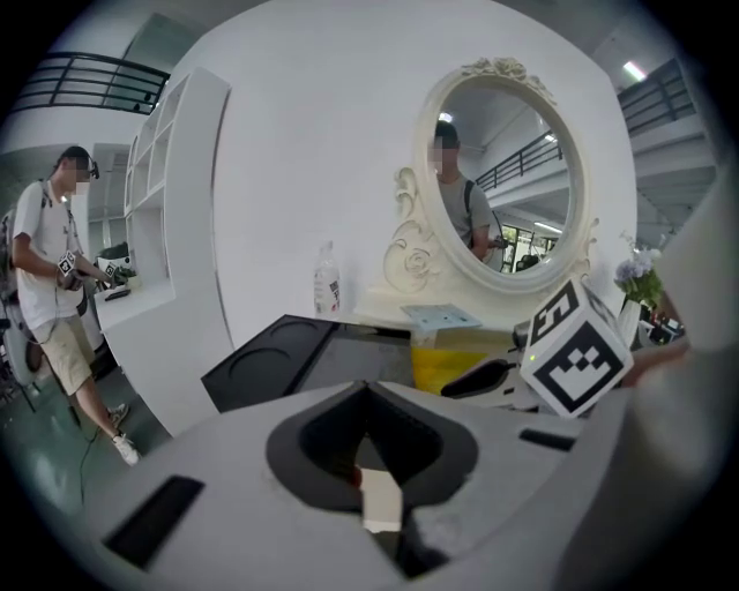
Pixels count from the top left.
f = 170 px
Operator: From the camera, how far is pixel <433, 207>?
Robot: roughly 0.365 metres
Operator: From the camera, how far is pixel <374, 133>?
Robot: roughly 0.392 metres
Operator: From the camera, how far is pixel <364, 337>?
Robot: roughly 0.306 metres
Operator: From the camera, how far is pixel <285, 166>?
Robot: roughly 0.502 metres
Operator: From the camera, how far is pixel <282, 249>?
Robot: roughly 0.608 metres
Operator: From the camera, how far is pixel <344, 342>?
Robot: roughly 0.288 metres
